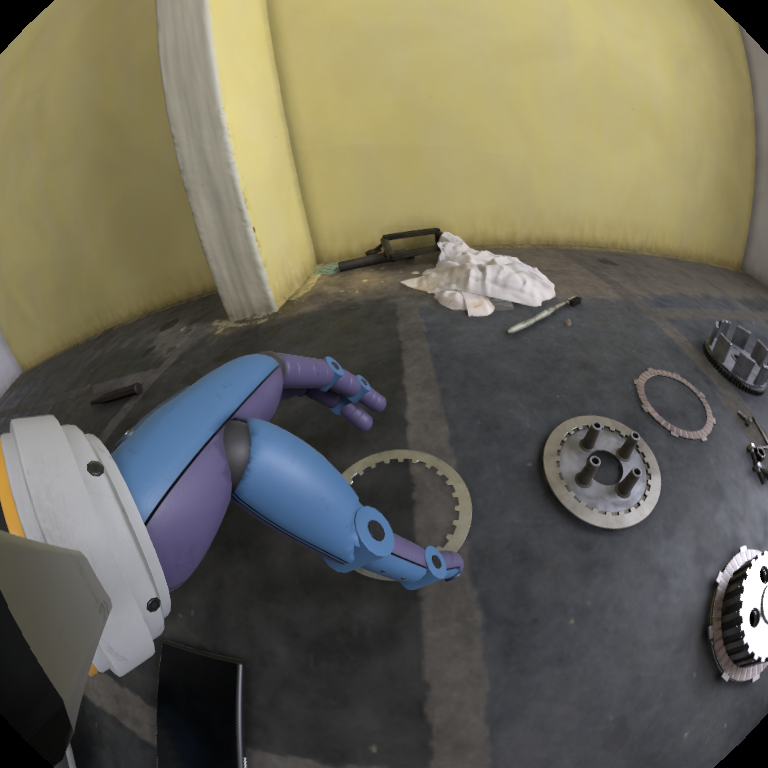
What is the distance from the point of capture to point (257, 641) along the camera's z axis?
0.136 metres

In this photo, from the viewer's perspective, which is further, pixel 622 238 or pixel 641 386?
pixel 622 238

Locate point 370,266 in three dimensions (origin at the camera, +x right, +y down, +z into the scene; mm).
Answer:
(-30, -264, 649)

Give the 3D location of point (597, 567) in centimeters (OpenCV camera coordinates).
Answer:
(14.3, 12.3, 14.3)

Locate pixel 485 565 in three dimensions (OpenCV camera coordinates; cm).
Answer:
(6.6, 11.7, 16.6)

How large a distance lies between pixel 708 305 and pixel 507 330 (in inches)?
22.33

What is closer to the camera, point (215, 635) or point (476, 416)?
point (215, 635)

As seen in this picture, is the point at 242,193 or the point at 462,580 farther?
the point at 242,193

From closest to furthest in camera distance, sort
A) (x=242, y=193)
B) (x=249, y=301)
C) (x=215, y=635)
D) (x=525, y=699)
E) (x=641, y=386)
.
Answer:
(x=525, y=699) < (x=215, y=635) < (x=641, y=386) < (x=242, y=193) < (x=249, y=301)

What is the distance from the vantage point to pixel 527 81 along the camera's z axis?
1.341 ft

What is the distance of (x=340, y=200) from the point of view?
2.068ft

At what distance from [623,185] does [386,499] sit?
0.999 metres

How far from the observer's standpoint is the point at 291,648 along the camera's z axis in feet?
0.440

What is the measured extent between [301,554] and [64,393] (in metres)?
0.812

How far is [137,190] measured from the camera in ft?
1.736

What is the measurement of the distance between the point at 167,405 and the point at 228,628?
18.1 cm

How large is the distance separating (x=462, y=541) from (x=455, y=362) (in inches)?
7.99

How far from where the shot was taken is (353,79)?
43.4 cm

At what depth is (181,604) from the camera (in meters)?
0.152

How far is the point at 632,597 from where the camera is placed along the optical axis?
0.383 ft

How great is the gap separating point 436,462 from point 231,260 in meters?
0.475

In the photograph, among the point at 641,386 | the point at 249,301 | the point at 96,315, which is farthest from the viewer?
the point at 96,315

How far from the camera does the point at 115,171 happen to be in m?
0.471
